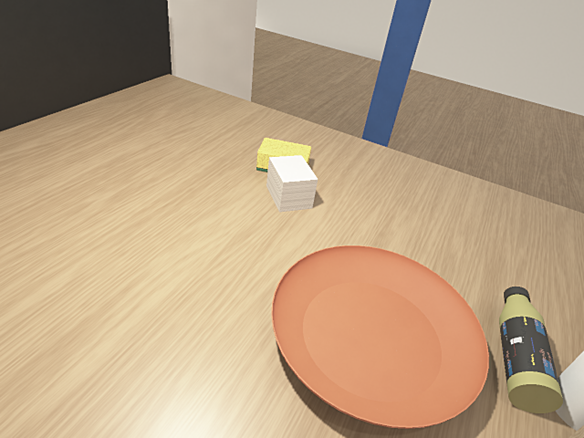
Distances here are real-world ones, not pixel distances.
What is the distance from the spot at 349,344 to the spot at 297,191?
~0.262 m

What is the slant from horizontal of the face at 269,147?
~0°

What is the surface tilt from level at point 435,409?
~33°

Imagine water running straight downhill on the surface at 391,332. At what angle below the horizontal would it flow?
~0°

